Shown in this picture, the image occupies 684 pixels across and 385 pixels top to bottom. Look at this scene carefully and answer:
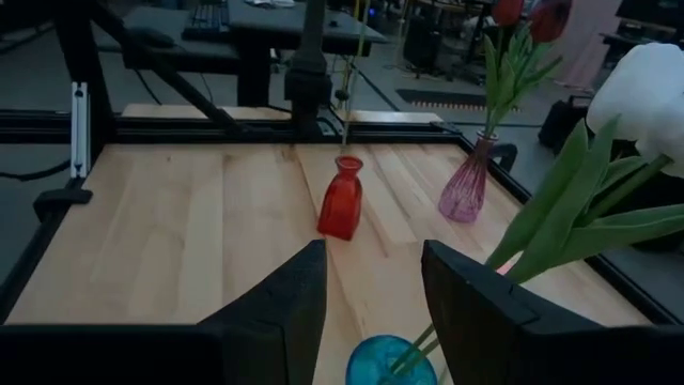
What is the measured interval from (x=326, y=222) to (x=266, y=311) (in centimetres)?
42.3

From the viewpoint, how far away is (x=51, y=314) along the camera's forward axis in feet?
1.103

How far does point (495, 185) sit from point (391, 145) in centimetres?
22.7

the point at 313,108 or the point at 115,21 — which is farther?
the point at 313,108

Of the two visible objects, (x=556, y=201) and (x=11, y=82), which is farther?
(x=11, y=82)

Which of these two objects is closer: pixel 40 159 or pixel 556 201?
pixel 556 201

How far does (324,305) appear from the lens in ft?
0.307

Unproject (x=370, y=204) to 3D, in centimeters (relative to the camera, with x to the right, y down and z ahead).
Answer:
(4.1, 1.7, 56.6)

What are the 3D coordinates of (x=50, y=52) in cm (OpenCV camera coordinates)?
(-261.5, -125.4, 305.0)

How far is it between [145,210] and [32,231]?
5.04 inches

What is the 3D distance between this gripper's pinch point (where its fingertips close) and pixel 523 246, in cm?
12.0

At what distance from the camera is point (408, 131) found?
805 millimetres

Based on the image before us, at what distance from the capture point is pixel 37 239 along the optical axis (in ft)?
1.338

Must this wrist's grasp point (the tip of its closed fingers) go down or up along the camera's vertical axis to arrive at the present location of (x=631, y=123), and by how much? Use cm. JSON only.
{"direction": "up", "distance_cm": 4.9}

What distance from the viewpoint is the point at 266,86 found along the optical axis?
100.0cm

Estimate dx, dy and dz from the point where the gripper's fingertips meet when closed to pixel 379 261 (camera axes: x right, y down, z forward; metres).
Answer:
(0.035, 0.071, 0.354)

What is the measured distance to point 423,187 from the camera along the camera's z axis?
635mm

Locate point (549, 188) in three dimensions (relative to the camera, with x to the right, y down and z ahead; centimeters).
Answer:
(10.4, -0.3, 17.6)

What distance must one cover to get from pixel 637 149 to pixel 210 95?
1000mm

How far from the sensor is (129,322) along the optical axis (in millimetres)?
342

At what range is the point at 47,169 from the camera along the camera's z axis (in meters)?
0.545

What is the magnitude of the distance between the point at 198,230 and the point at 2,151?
1.320ft

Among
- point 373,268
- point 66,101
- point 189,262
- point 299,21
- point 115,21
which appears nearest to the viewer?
point 189,262

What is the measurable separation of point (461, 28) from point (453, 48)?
280 mm

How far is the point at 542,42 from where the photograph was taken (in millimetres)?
384

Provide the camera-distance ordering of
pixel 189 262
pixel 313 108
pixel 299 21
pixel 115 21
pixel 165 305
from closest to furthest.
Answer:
1. pixel 165 305
2. pixel 189 262
3. pixel 115 21
4. pixel 313 108
5. pixel 299 21

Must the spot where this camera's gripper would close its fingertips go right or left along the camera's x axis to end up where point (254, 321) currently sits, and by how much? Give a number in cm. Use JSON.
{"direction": "left", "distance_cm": 2.6}
